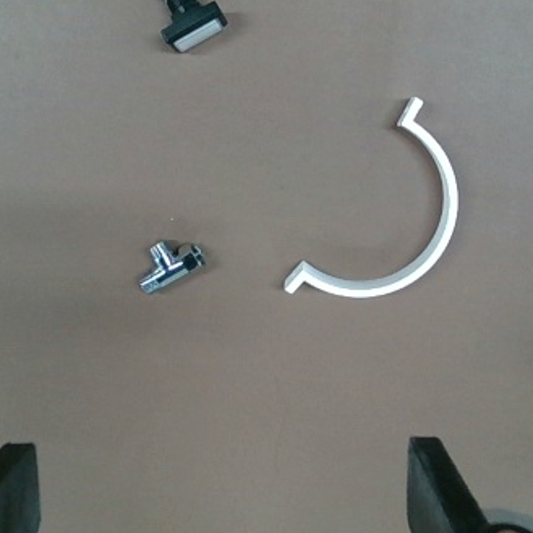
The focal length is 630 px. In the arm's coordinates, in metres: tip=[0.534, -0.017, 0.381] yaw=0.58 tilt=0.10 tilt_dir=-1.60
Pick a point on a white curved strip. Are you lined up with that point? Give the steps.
White curved strip: at (305, 274)
Spot straight below the gripper: (279, 214)
Offset right in the picture ≈ 0.023 m
Offset up in the picture ≈ -0.049 m
Picture right, in the arm's axes = (cos(yaw), sin(yaw)) = (cos(0.58), sin(0.58)) = (0.836, 0.548)
Picture up, in the arm's axes = (-sin(yaw), cos(yaw)) = (-0.548, 0.836)
Move = offset right × picture right + offset up × picture up = 0.023 × (0.836, 0.548) + (-0.049) × (-0.548, 0.836) = (0.046, -0.028) m
Target = tip + move = (0.534, -0.017) + (0.046, -0.028) = (0.580, -0.045) m
Length of the move = √(0.046² + (-0.028)²) = 0.054 m
Lined up (within 0.02 m)? 0.054 ≥ 0.02, so no
